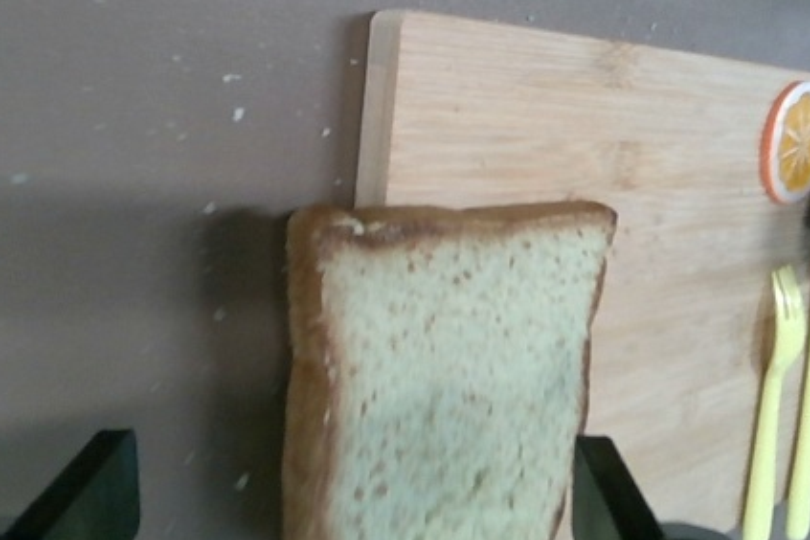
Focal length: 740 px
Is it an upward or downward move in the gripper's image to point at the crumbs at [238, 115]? Up.
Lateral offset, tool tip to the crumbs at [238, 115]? Left 36mm.
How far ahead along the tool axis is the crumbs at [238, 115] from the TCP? Around 49mm.
